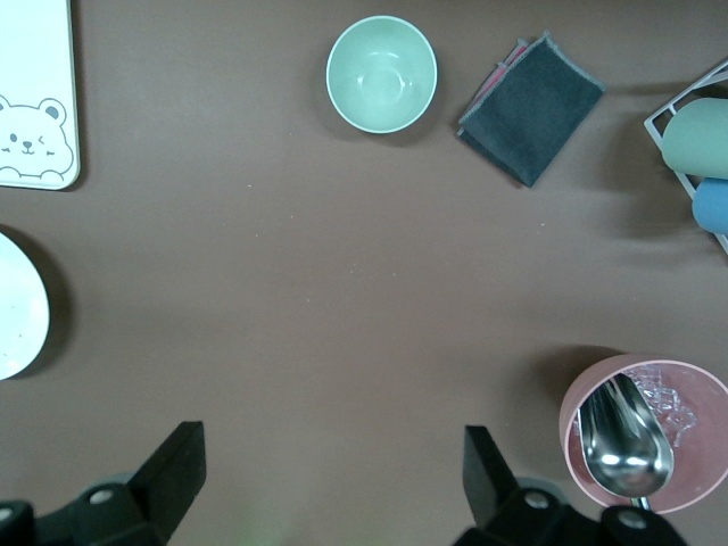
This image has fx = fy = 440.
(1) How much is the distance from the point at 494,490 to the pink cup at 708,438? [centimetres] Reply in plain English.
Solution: roughly 60.0 centimetres
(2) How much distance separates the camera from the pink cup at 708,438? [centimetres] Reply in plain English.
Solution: Around 54.3 centimetres.
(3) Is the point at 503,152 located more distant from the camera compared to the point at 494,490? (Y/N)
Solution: Y
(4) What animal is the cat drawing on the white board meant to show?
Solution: It looks like a bear, not a cat.
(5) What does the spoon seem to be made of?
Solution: Shiny metal
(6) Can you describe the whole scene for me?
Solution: Several kitchen items are spread around the edges of a plain brownish-grey surface, including a green bowl, folded cloths, a pink container holding a spoon, and a rack with green and blue items. A white board with an animal drawing and a round white item are partly visible on the left. Two black gripper fingers reach in from the bottom.
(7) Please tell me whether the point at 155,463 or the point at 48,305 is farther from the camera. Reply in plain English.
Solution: The point at 48,305 is the more distant one.
